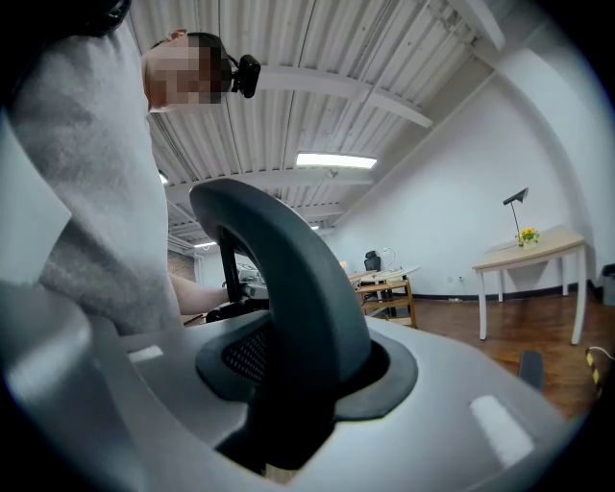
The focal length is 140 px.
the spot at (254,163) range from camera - 2.1 m
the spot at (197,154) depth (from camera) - 1.6 m
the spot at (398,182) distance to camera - 2.4 m
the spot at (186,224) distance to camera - 3.1 m
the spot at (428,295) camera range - 2.1 m
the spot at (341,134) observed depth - 1.9 m
